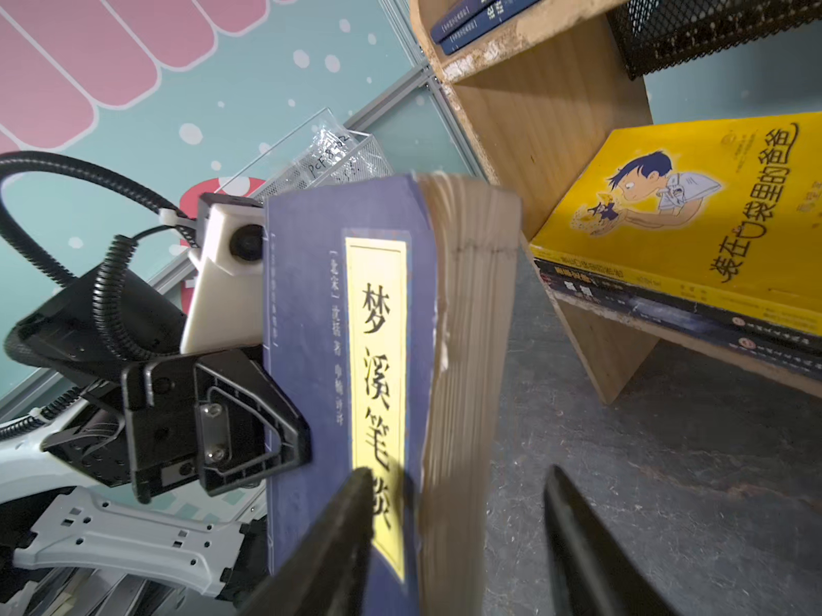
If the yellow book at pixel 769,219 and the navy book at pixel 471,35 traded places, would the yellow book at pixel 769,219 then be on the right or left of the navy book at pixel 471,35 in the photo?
left
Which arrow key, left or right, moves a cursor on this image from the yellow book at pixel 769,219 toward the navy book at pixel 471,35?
left
